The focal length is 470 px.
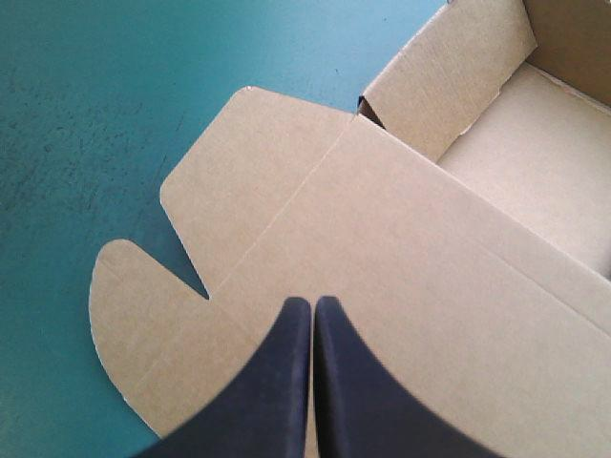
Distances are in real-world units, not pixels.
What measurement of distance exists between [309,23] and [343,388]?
0.503 metres

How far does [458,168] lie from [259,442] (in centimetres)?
41.0

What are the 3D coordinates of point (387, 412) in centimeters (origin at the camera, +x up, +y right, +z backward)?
(-3.1, 1.2, -7.1)

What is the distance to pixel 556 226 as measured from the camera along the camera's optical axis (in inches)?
16.16

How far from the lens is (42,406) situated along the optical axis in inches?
14.24

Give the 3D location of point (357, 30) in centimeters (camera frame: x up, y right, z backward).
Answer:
(19.3, 5.8, -51.6)

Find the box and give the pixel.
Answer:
[401, 285]

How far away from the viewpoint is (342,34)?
514 millimetres

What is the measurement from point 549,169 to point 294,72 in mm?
264

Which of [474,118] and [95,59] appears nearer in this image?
[474,118]

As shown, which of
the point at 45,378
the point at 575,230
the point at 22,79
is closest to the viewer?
the point at 45,378

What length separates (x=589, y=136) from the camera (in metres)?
0.446

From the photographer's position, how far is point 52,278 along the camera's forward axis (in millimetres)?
407

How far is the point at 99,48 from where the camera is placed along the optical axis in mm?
517

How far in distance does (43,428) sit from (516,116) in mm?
484

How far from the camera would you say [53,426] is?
1.167ft

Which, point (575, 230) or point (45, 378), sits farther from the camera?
point (575, 230)

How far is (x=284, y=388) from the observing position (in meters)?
0.078
